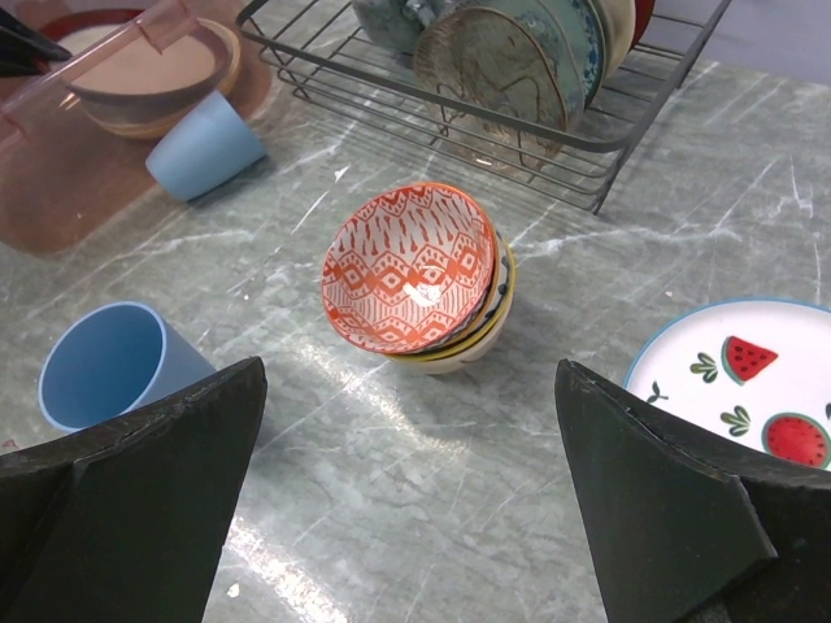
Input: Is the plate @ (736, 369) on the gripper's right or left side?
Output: right
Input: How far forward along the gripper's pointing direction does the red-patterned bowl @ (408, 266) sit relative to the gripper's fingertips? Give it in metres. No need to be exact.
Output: about 0.18 metres
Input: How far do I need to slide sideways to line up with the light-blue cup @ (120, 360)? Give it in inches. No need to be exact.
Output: 8 inches to the left
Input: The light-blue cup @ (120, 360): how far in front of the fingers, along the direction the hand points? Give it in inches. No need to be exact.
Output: about 5 inches
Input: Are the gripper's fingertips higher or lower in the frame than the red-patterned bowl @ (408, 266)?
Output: lower
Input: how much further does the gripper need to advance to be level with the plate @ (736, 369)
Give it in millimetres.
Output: about 119 millimetres
